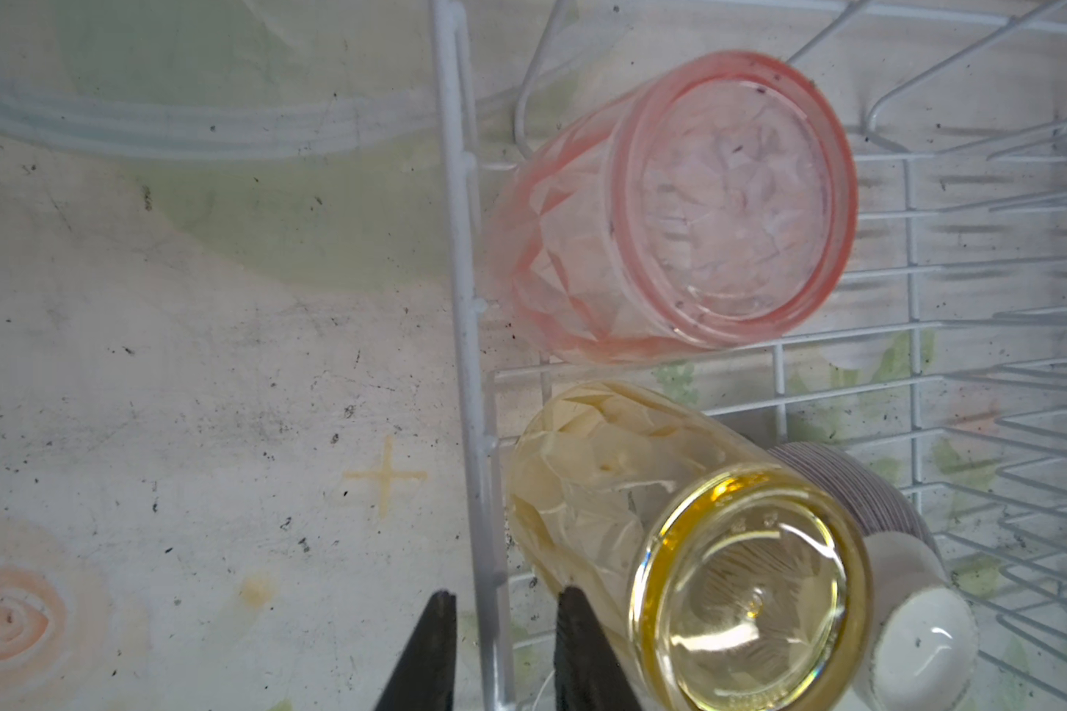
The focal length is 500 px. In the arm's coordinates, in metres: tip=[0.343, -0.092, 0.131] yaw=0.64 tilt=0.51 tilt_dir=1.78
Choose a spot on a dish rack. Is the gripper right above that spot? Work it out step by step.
Dish rack: pixel (999, 361)
Where the gripper would land: (438, 467)
Gap right in the image ≈ 0.330 m
Gap up in the image ≈ 0.038 m
Image right, in the arm's axes = (cos(yaw), sin(yaw)) = (cos(0.64), sin(0.64)) = (0.802, 0.597)
Image up, in the arm's axes = (-sin(yaw), cos(yaw)) = (-0.597, 0.802)
Move = gap right × image right + gap up × image up = 0.330 × (0.802, 0.597) + 0.038 × (-0.597, 0.802) = (0.242, 0.227) m
Goal = tip + move = (0.343, -0.092) + (0.242, 0.227) = (0.585, 0.135) m
Length of the move = √(0.242² + 0.227²) = 0.332 m
Lined up (within 0.02 m)? 0.332 ≥ 0.02, so no
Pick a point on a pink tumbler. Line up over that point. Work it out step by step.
Pink tumbler: pixel (670, 229)
Where the gripper would land: (438, 467)
Gap right in the image ≈ 0.040 m
Gap up in the image ≈ 0.074 m
Image right, in the arm's axes = (cos(yaw), sin(yaw)) = (cos(0.64), sin(0.64)) = (0.802, 0.597)
Image up, in the arm's axes = (-sin(yaw), cos(yaw)) = (-0.597, 0.802)
Move = gap right × image right + gap up × image up = 0.040 × (0.802, 0.597) + 0.074 × (-0.597, 0.802) = (-0.012, 0.083) m
Goal = tip + move = (0.343, -0.092) + (-0.012, 0.083) = (0.331, -0.009) m
Length of the move = √((-0.012)² + 0.083²) = 0.084 m
Already lined up (within 0.02 m)? 0.084 ≥ 0.02, so no
